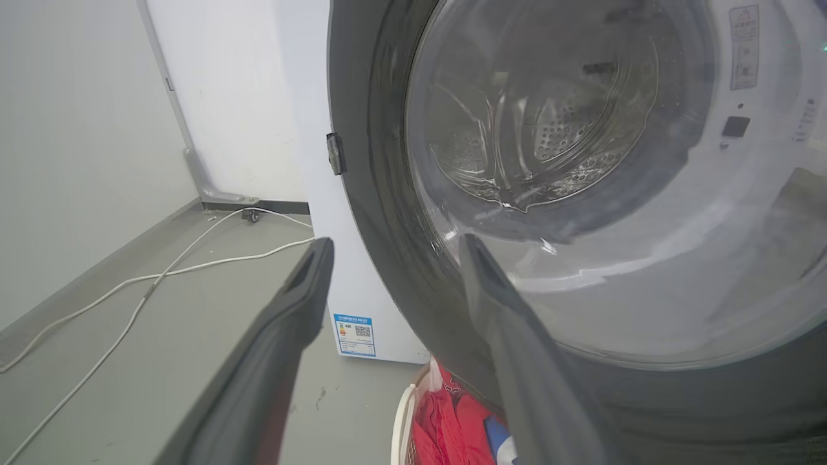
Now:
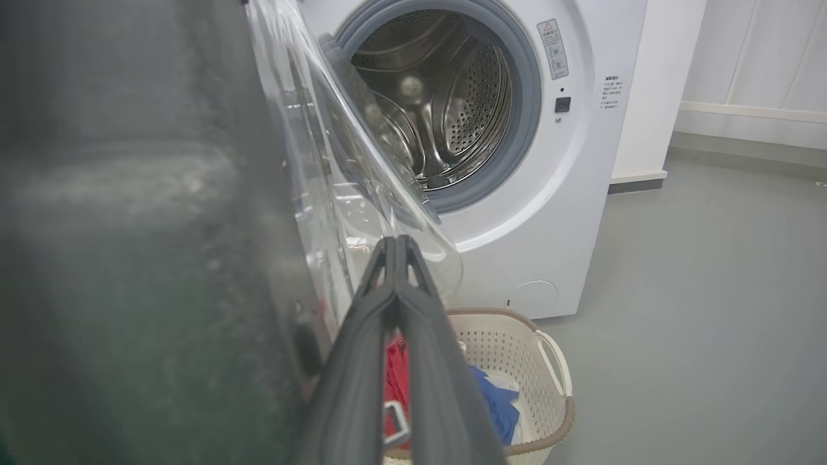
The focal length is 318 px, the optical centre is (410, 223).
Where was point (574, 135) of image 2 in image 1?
[742, 170]
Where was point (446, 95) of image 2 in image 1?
[546, 91]
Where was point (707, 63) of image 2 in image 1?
out of view
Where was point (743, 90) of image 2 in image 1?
out of view
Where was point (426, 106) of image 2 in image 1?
[520, 101]
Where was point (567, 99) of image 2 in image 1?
[744, 121]
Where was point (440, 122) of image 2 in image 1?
[533, 123]
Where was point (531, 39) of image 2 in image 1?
[716, 29]
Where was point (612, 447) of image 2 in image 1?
out of view
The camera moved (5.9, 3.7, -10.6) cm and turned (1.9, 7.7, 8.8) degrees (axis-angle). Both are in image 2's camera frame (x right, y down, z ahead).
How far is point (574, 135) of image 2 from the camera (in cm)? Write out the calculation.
In image 1: (742, 170)
Lens distortion: too large to triangulate
Depth ≈ 50.9 cm
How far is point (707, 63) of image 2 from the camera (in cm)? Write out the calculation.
In image 1: out of view, so can't triangulate
Depth ≈ 133.1 cm
